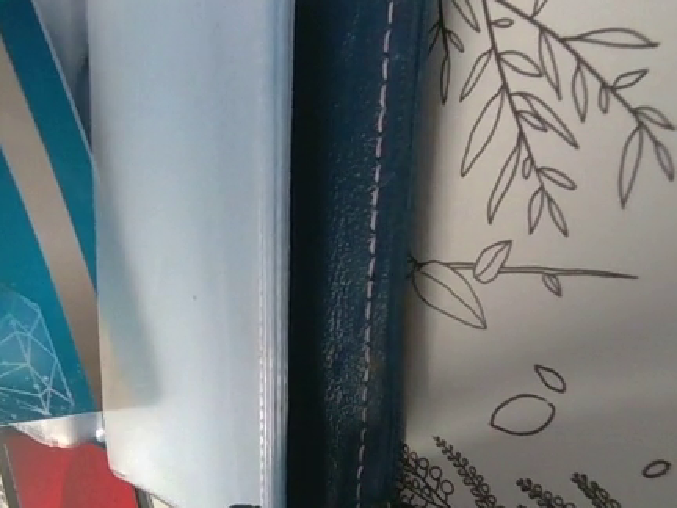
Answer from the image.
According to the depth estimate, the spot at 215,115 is 9.2 cm from the camera.
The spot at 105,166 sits 11.7 cm from the camera.
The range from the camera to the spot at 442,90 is 8.2 cm.
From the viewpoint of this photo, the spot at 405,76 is 8.0 cm away.
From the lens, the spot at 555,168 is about 7.3 cm away.
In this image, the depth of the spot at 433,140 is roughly 8.4 cm.
